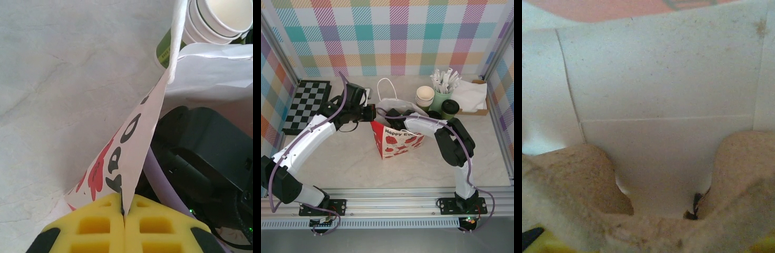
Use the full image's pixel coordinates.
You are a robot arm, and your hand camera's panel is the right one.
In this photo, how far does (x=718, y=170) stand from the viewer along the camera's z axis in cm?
8.2

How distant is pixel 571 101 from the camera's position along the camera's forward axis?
9.2 centimetres

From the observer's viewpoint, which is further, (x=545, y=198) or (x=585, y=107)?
(x=585, y=107)

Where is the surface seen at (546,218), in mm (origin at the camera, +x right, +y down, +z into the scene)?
(-30, 27, 62)

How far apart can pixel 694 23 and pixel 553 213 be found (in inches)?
2.95

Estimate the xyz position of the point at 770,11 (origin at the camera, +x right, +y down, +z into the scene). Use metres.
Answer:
(0.039, -0.036, 0.063)

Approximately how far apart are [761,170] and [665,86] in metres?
0.04

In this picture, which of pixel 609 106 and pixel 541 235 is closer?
pixel 541 235

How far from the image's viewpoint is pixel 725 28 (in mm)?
68

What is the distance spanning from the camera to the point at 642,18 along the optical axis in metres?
0.07

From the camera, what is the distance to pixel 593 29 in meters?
0.08

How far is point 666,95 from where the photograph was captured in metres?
0.08

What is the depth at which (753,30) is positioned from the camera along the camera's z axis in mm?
66

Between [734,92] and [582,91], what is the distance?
2.42 inches

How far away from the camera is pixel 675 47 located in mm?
74

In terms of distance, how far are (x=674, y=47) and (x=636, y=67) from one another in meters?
0.02

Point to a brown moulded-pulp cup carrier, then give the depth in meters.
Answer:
(647,231), 0.060 meters

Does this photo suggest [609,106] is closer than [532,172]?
No
